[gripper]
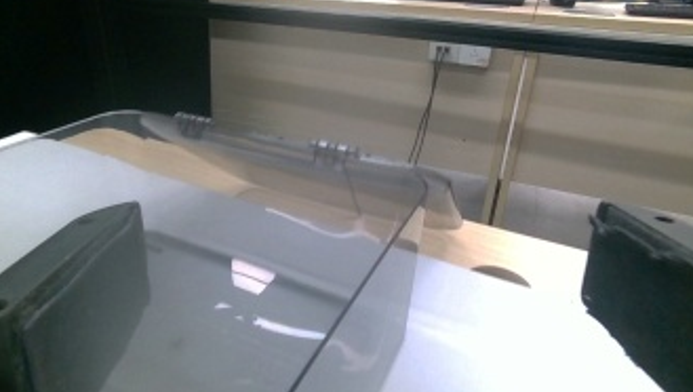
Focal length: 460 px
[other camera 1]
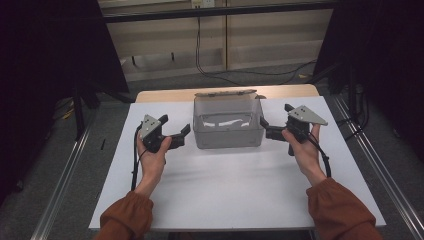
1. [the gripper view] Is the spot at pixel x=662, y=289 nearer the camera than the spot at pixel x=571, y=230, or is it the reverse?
The spot at pixel x=662, y=289
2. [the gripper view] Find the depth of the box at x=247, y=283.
Around 30.5 cm
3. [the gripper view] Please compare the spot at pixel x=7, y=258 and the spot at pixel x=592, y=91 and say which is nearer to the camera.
The spot at pixel x=7, y=258
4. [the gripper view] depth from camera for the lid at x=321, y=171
Around 27.1 cm
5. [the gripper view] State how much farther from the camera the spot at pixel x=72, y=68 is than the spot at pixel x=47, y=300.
Around 127.6 cm
